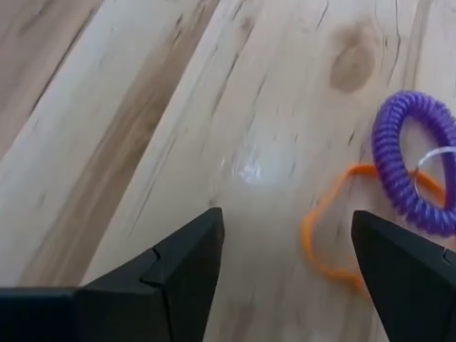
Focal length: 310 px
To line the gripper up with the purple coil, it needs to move 5 cm to the right.
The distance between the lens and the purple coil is 10 cm.
